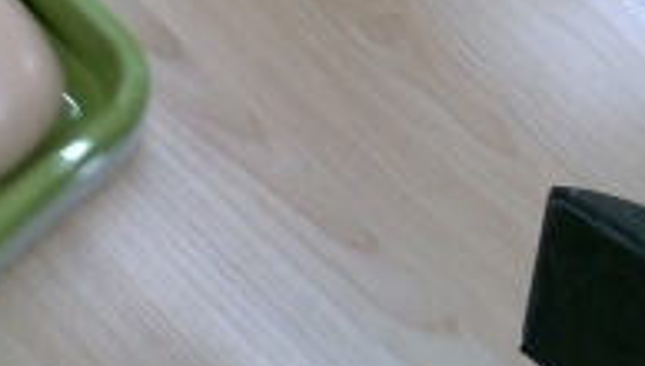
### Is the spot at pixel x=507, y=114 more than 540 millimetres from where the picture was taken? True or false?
False

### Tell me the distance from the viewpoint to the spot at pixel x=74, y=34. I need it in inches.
7

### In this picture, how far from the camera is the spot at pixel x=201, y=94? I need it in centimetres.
22

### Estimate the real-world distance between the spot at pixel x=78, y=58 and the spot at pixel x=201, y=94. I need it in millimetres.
41

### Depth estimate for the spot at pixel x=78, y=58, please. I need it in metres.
0.19

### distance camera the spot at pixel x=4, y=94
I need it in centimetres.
17

